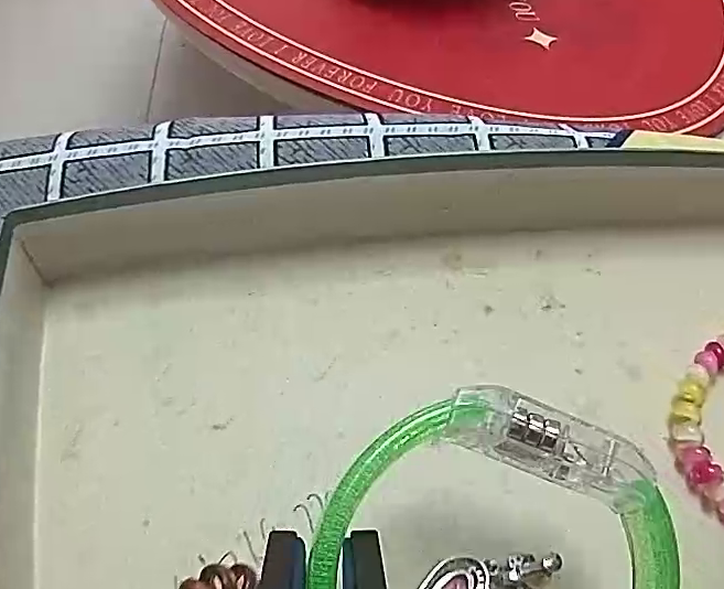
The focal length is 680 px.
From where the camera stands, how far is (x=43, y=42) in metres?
1.19

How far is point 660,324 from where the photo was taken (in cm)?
20.2

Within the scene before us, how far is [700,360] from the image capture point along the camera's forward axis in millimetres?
187

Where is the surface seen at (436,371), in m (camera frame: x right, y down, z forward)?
(0.021, 0.021, 0.189)

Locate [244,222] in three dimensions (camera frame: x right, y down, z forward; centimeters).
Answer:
(-3.4, -2.1, 19.7)

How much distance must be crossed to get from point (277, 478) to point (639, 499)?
0.295ft

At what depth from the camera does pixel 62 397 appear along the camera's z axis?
180 mm

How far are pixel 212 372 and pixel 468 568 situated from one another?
88 mm

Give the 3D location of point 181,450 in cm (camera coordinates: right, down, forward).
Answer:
(-4.8, 4.1, 17.3)

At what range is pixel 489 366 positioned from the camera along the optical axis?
0.624ft

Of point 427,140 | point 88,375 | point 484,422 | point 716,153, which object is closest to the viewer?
point 484,422

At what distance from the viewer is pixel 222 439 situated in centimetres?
17.5

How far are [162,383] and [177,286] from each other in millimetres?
33

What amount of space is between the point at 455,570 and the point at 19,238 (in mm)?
151

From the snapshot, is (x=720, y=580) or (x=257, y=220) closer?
(x=720, y=580)

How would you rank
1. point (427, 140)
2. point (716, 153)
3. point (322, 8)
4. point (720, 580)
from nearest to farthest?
1. point (720, 580)
2. point (716, 153)
3. point (427, 140)
4. point (322, 8)

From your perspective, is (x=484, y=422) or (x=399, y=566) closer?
(x=484, y=422)

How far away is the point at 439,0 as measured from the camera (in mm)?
511

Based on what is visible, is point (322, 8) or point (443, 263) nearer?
point (443, 263)

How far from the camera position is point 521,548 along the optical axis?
16.1 centimetres

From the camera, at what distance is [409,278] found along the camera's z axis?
20.6 cm

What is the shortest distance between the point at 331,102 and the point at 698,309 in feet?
0.97

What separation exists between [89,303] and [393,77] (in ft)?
1.02
